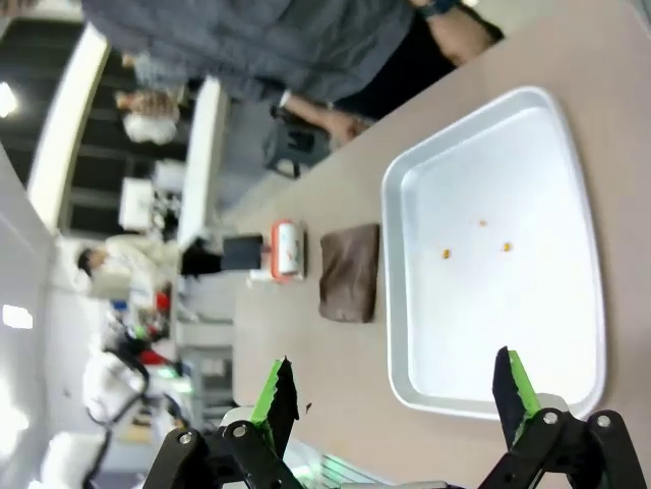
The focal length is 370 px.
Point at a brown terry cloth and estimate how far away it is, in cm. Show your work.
Location: (351, 250)
Endpoints: (347, 321), (350, 228)
Apparent span = sqrt((350 - 347)^2 + (321 - 228)^2) = 93 px
True span ≈ 15.8 cm
Depth = focal length * true span / apparent span = 370 * 15.8 / 93 = 62.9 cm
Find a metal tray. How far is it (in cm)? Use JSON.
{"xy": [486, 196], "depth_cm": 41.0}
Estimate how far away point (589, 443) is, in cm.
6.4
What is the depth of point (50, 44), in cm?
420.9
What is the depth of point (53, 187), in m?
4.576
